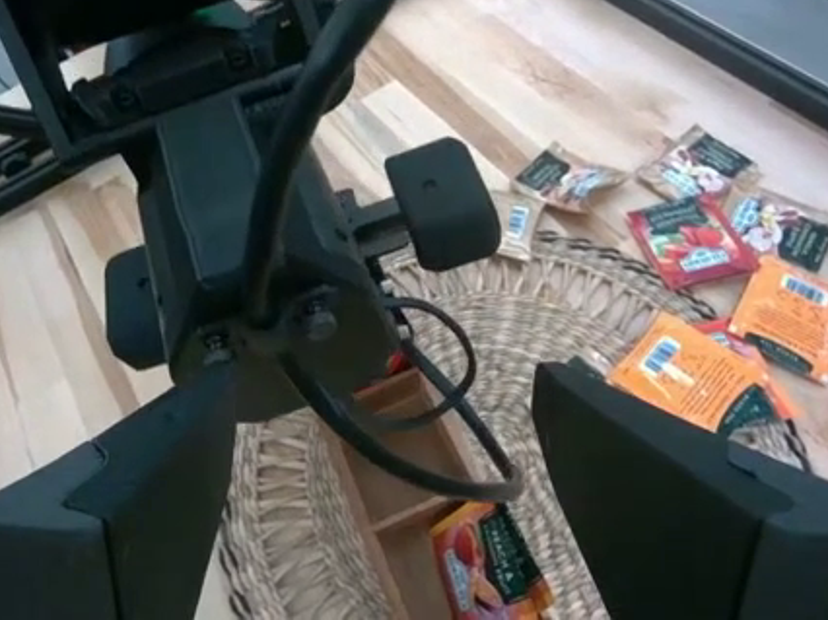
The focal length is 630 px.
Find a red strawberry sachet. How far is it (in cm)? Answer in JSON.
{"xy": [696, 251], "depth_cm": 46.3}
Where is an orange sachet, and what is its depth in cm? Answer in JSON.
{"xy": [795, 311], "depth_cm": 42.7}
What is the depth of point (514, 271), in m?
0.486
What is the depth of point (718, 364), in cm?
41.0
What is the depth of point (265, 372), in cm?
16.4
